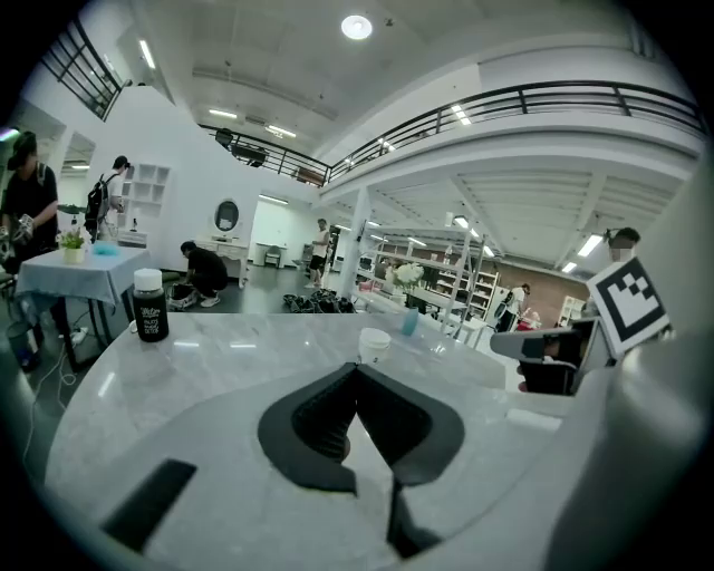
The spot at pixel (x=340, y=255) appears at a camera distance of 5.58 m.
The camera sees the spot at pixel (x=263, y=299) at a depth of 2.59 m.
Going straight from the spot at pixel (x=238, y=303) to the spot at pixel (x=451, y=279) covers 6.94 m.
